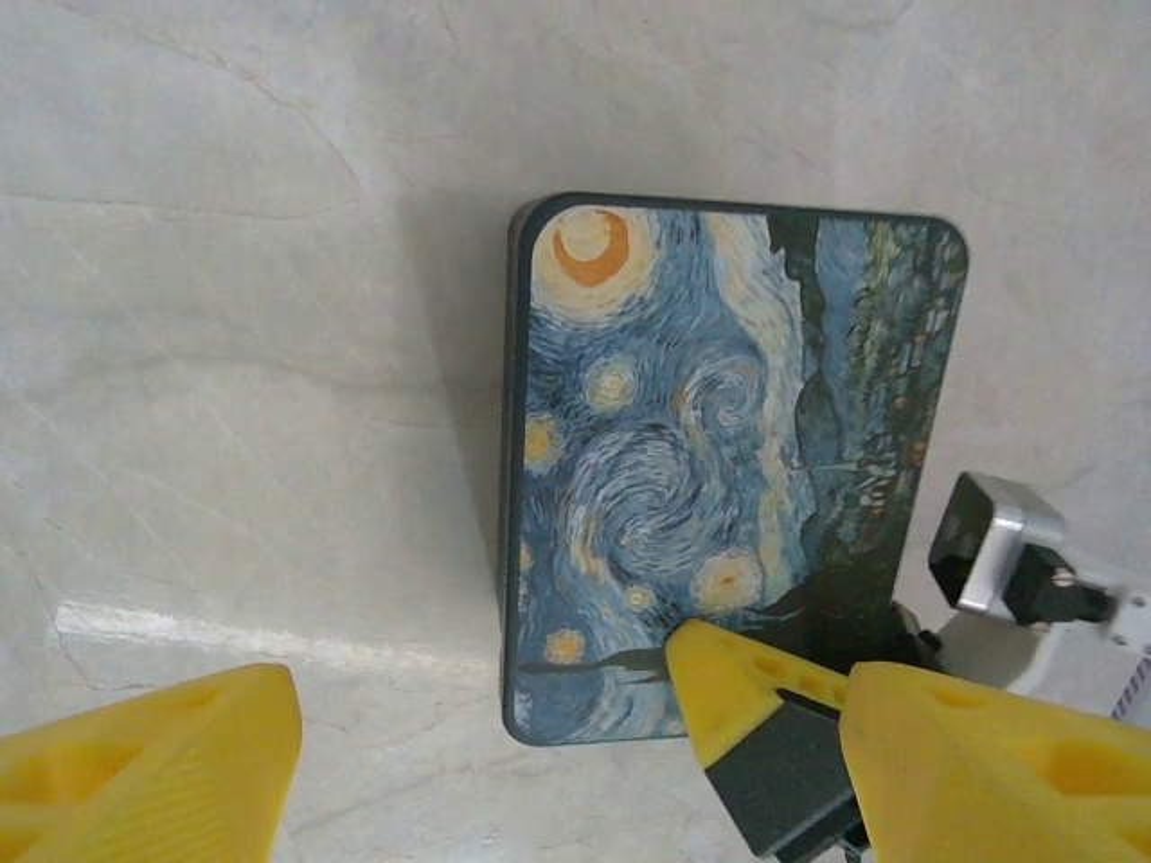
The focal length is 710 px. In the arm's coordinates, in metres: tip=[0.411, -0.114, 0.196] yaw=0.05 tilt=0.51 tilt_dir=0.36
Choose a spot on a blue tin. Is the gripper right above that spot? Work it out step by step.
Blue tin: pixel (718, 468)
Where the gripper would land: (326, 402)
Error right in the image ≈ 0.095 m
Error up in the image ≈ -0.012 m
Image right, in the arm's axes = (cos(yaw), sin(yaw)) = (cos(0.05), sin(0.05)) = (0.999, 0.050)
Image up, in the arm's axes = (-sin(yaw), cos(yaw)) = (-0.050, 0.999)
Move = error right × image right + error up × image up = 0.095 × (0.999, 0.050) + (-0.012) × (-0.050, 0.999) = (0.096, -0.007) m
Target = tip + move = (0.411, -0.114) + (0.096, -0.007) = (0.507, -0.121) m
Length of the move = √(0.096² + (-0.007)²) = 0.096 m
Lined up (within 0.02 m)? 0.096 ≥ 0.02, so no
